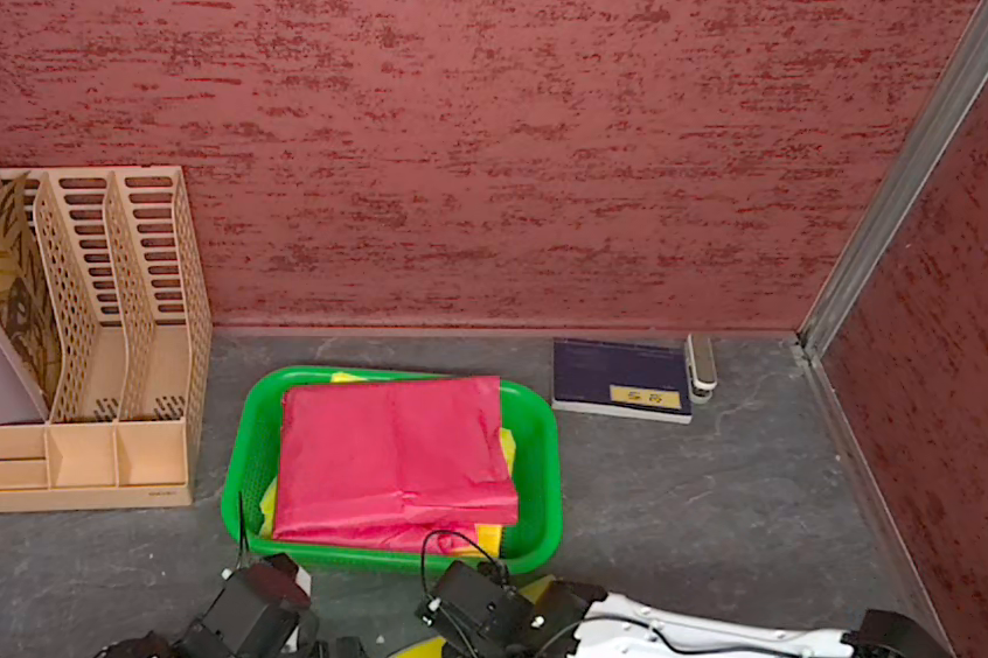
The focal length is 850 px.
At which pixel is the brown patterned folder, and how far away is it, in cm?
(14, 272), 101.4 cm
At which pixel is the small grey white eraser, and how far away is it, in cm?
(697, 389), 114.3 cm
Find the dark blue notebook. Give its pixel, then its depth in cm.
(611, 380), 116.0 cm
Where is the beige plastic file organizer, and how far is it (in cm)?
(118, 432), 100.5 cm
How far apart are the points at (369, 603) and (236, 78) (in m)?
0.61
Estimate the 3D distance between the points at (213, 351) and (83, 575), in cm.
37.3
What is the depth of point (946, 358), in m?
0.99
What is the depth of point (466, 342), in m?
1.23
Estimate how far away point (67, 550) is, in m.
1.01
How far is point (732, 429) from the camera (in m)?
1.13
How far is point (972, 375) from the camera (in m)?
0.96
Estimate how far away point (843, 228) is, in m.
1.13
